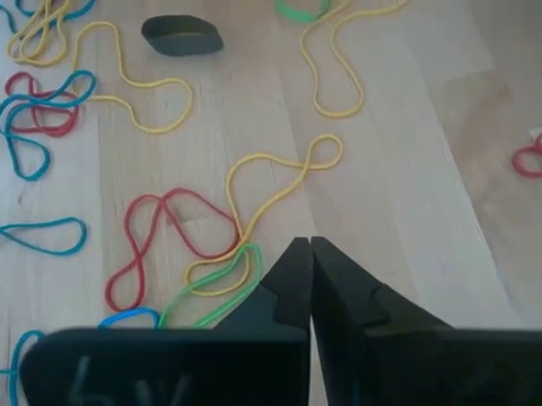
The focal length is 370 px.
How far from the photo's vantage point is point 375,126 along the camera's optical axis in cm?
24.1

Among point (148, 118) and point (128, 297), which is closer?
point (128, 297)

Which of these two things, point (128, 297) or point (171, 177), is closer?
point (128, 297)

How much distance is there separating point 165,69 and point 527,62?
254 mm

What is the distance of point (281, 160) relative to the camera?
0.799 feet

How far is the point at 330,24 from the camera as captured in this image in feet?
0.890

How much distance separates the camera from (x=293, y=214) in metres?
0.231

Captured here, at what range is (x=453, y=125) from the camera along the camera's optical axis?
233mm

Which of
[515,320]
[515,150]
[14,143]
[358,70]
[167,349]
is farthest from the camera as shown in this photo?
[14,143]

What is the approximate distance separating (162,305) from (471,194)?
19.9 centimetres

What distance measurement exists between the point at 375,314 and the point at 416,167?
7.21 inches

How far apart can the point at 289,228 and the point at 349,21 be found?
16.2 centimetres

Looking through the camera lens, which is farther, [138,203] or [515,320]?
[138,203]

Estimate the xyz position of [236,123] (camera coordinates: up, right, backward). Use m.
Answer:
(0.056, -0.024, -0.257)

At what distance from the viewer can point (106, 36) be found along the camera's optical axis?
30.3 cm

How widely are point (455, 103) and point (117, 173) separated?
23.4cm

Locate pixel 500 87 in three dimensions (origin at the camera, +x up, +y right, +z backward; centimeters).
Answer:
(7.5, 14.9, -23.5)

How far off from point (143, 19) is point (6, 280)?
225 mm

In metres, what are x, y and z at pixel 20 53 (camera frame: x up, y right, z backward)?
(0.128, -0.215, -0.311)

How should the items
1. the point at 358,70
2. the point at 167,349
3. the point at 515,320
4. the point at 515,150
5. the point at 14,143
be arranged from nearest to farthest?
the point at 167,349
the point at 515,320
the point at 515,150
the point at 358,70
the point at 14,143

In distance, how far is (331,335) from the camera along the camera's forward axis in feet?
0.258

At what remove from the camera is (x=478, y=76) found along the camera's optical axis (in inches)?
9.45

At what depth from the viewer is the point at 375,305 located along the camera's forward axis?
6.8 cm
